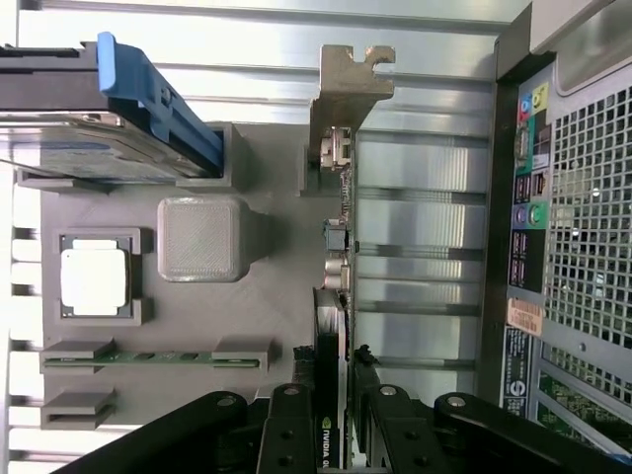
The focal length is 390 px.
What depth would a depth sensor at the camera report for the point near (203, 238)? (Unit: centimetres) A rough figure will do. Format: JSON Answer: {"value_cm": 13}
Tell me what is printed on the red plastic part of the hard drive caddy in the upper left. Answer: The plastic part at the upper left is blue, not red, and no printing is visible on it.
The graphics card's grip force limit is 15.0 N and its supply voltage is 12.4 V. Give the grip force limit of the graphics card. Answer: 15.0 N
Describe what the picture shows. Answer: A black gripper holds an NVIDIA graphics card over a grey fixture holding computer parts, with a metal computer case on the right.
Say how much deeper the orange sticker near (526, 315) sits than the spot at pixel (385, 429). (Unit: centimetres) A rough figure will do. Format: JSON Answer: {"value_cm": 15}
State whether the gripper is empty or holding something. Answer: Holding a graphics card
